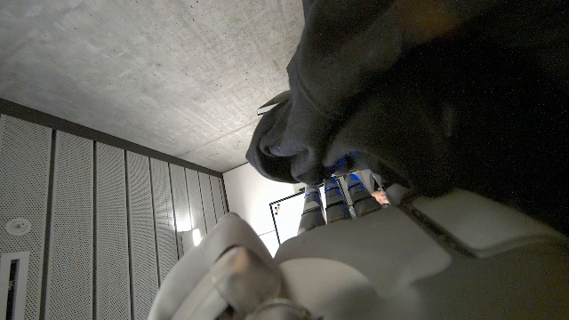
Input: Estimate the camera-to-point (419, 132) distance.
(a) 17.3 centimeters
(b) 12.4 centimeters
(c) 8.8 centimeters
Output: c
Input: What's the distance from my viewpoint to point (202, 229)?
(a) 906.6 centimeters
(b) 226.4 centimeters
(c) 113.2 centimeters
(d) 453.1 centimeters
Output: b
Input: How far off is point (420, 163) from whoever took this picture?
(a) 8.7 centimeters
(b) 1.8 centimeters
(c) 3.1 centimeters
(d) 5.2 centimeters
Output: a
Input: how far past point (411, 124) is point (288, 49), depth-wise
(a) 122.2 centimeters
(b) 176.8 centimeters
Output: a
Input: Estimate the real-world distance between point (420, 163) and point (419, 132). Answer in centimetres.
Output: 1.3 centimeters
